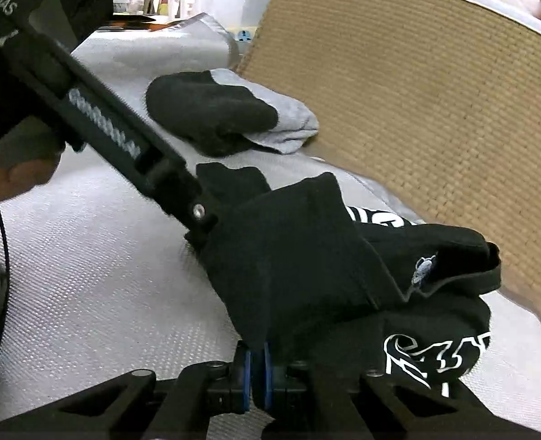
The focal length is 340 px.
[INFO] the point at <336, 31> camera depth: 52.1 cm.
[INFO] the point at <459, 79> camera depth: 40.0 cm.
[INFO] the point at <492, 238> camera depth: 38.1 cm.
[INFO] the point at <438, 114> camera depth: 42.7 cm.
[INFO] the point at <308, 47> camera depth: 56.1 cm.
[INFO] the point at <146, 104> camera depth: 54.1 cm.
